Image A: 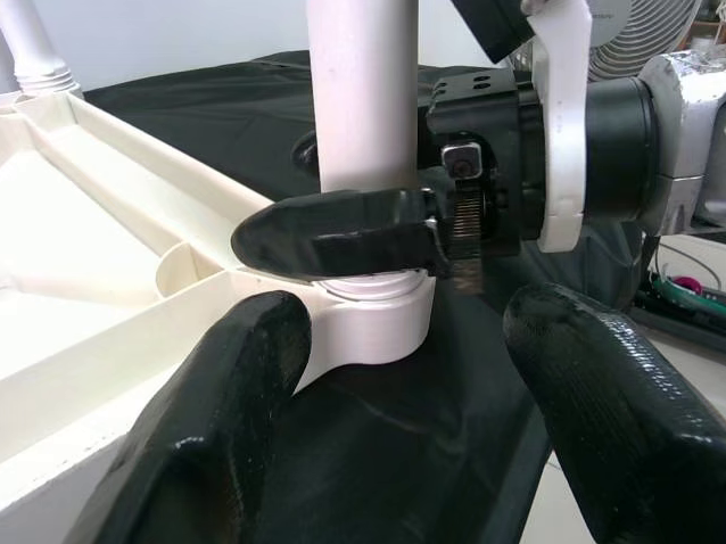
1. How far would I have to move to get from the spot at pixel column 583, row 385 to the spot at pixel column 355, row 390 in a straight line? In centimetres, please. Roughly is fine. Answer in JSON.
{"value_cm": 13}
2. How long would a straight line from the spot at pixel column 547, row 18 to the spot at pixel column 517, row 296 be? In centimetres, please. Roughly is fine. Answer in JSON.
{"value_cm": 7}
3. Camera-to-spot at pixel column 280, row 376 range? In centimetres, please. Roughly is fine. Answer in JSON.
{"value_cm": 8}
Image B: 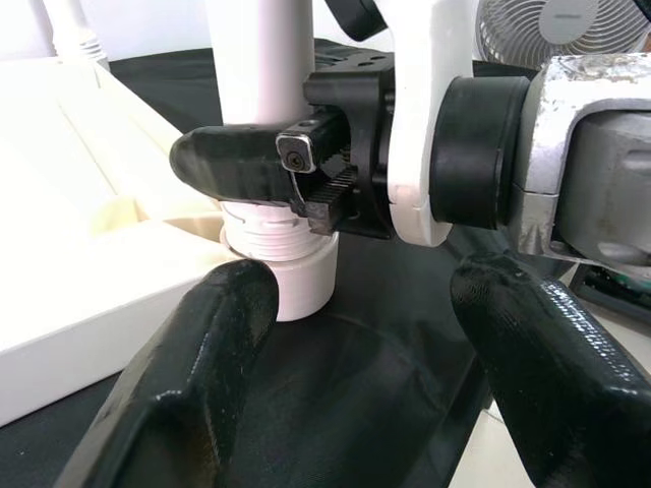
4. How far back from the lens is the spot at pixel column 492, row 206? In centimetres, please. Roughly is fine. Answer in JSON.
{"value_cm": 11}
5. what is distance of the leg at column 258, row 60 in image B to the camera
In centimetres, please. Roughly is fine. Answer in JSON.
{"value_cm": 14}
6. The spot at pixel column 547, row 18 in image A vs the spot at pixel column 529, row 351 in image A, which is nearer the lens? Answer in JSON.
{"value": "spot at pixel column 529, row 351 in image A"}
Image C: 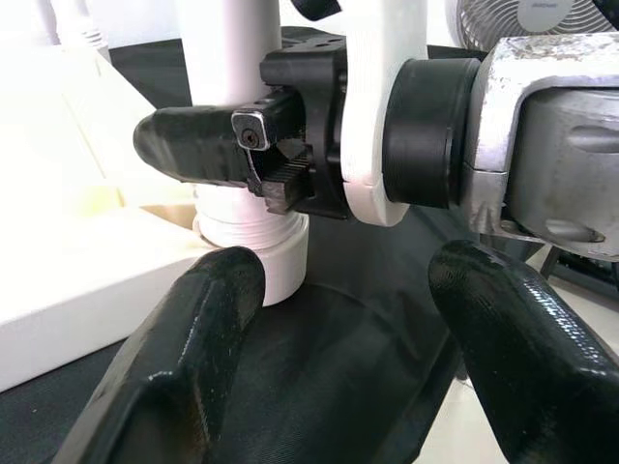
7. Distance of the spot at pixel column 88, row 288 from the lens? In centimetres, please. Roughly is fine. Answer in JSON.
{"value_cm": 17}
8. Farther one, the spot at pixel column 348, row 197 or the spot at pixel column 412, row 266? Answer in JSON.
{"value": "spot at pixel column 412, row 266"}
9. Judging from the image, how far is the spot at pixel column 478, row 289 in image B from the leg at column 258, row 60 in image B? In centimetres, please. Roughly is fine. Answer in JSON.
{"value_cm": 10}
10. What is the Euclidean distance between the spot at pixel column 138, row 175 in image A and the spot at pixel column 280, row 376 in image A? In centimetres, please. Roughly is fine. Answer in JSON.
{"value_cm": 29}
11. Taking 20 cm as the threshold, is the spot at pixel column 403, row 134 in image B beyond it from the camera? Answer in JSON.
{"value": false}
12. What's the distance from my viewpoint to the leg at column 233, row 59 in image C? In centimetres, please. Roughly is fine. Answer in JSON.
{"value_cm": 13}
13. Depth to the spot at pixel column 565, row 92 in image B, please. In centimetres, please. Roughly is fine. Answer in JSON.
{"value_cm": 9}
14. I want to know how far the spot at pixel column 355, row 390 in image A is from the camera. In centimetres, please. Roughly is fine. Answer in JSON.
{"value_cm": 19}
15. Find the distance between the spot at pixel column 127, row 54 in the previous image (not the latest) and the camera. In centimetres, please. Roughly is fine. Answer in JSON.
{"value_cm": 55}
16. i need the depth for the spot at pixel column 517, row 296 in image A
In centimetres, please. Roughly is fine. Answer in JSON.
{"value_cm": 9}
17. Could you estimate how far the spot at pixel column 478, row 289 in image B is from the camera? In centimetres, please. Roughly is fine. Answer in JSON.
{"value_cm": 9}
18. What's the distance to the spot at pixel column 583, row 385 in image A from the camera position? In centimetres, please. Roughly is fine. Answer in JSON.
{"value_cm": 7}
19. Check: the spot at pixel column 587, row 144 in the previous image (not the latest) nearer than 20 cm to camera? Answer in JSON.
{"value": true}
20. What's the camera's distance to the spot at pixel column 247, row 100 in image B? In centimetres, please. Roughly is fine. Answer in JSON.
{"value_cm": 15}
